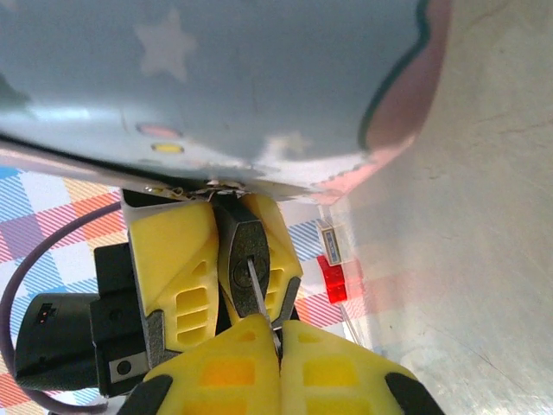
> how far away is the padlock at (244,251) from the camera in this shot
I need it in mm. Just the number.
124
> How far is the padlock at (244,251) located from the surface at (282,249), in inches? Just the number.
0.8
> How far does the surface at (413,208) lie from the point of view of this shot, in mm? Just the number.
181
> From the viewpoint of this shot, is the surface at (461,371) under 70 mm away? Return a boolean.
false
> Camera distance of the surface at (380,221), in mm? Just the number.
250
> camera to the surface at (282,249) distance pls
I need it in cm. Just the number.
13.8
